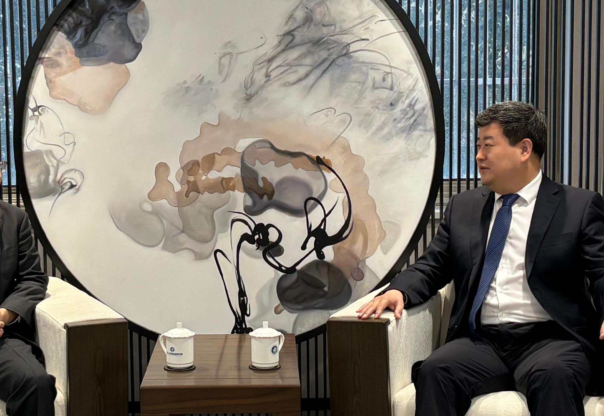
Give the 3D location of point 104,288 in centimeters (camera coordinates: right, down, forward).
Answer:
(-73, 30, 336)

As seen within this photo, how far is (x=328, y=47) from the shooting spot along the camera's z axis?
133 inches

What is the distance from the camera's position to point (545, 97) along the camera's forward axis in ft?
11.4

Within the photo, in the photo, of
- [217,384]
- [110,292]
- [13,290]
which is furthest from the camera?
[110,292]

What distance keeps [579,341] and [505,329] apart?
21 cm

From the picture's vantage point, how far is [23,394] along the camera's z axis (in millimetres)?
2432

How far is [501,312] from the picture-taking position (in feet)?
8.96

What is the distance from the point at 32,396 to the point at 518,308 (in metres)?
1.40

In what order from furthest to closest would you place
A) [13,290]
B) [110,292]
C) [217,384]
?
[110,292] → [13,290] → [217,384]

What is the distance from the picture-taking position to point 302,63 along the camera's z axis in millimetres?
3386

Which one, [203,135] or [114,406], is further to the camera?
[203,135]

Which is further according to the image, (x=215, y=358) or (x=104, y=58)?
(x=104, y=58)

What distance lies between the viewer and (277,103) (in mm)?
3386

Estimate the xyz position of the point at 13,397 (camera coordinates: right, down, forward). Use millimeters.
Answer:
(-784, 516, 2441)

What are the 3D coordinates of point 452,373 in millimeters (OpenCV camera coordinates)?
(403, 447, 2508)

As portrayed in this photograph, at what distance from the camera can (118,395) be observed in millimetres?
2600

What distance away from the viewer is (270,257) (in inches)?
135

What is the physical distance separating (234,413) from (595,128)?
1.74 m

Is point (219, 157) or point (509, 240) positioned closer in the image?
point (509, 240)

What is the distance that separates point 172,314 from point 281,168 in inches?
26.5

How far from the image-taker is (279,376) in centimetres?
250

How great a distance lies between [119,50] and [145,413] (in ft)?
4.81

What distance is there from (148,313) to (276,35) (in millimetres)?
1116
